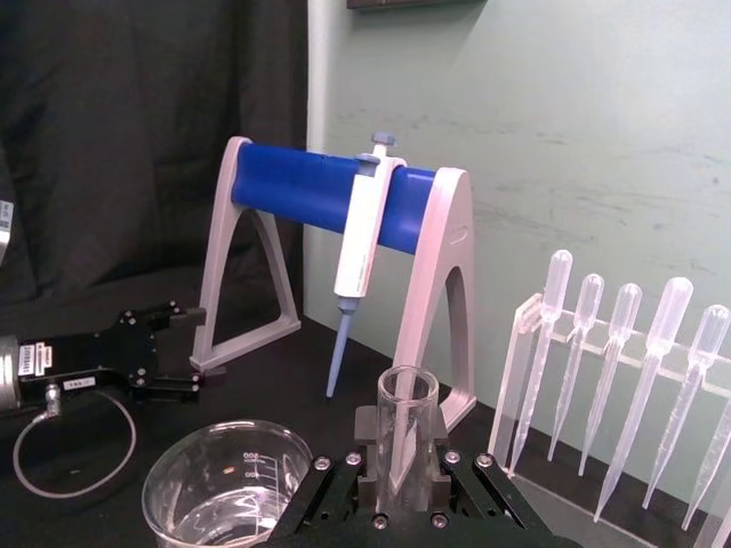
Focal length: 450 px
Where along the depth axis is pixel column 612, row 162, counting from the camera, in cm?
Roughly 63.2 cm.

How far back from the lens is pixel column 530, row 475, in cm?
It's 42.2 cm away.

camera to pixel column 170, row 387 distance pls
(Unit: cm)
37.3 cm.

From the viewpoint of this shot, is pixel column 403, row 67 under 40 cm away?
No

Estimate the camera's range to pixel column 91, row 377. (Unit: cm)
35.8 cm or so.

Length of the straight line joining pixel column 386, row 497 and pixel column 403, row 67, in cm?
Looks like 80.2 cm.

